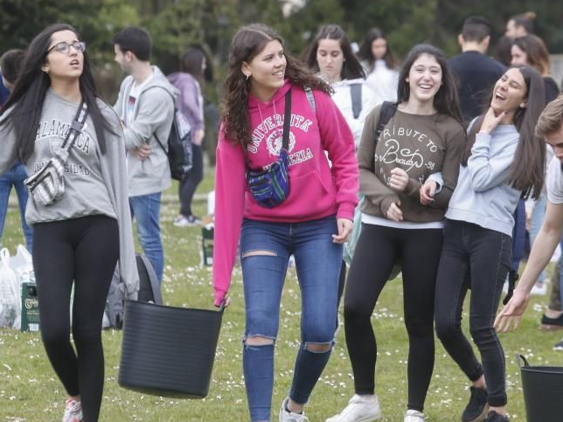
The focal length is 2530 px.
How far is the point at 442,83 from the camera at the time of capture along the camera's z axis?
13580 millimetres

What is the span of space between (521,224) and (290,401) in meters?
6.01

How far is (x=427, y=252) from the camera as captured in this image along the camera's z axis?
43.7 feet

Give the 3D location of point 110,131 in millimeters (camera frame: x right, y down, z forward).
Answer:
(-824, -383, 12207)

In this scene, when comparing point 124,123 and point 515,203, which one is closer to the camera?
point 515,203

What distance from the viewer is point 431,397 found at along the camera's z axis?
1570cm

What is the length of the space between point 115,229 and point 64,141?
0.49 meters

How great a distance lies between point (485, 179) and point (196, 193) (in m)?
30.3

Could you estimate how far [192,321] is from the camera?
1142 centimetres

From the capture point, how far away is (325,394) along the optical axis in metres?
15.6

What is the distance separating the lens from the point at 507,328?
12724 millimetres

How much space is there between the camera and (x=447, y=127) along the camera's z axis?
44.5 feet

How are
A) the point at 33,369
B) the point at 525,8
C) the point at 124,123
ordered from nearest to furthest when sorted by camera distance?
the point at 33,369 → the point at 124,123 → the point at 525,8

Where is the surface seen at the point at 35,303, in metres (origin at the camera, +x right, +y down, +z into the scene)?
(-1.78, 0.67, 18.38)

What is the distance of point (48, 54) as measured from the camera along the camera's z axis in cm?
1203

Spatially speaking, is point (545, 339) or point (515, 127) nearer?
point (515, 127)

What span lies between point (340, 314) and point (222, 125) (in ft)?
29.0

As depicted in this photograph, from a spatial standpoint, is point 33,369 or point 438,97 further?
point 33,369

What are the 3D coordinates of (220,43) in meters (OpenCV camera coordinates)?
(-1.55, -4.29, 64.72)

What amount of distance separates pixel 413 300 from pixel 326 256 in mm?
1343

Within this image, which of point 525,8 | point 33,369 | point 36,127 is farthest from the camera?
point 525,8

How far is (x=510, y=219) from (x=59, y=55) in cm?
282

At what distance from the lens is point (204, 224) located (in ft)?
96.2
